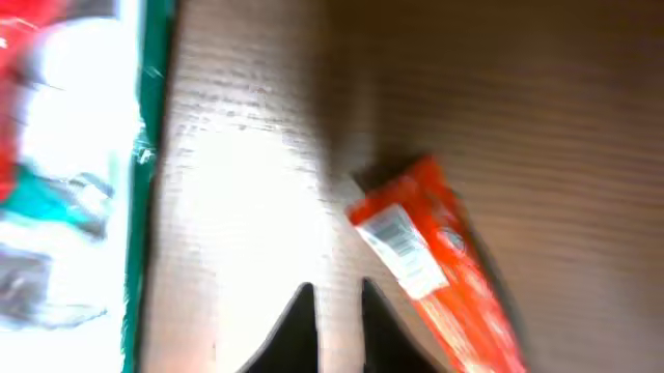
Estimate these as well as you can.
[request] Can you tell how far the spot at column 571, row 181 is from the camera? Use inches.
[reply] around 4.3 inches
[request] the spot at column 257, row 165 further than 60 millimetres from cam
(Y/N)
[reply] Y
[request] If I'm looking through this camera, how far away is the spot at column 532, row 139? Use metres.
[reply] around 0.102 metres
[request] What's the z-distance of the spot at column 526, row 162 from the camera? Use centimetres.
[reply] around 10.5 centimetres
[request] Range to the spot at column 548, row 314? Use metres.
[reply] around 0.137 metres
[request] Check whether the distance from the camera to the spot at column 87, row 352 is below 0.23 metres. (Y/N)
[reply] Y
